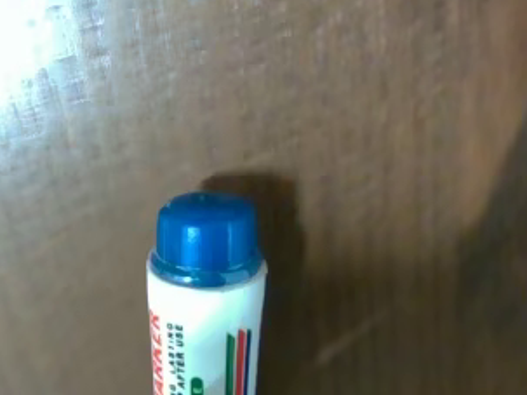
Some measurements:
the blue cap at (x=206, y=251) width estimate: 12 millimetres.
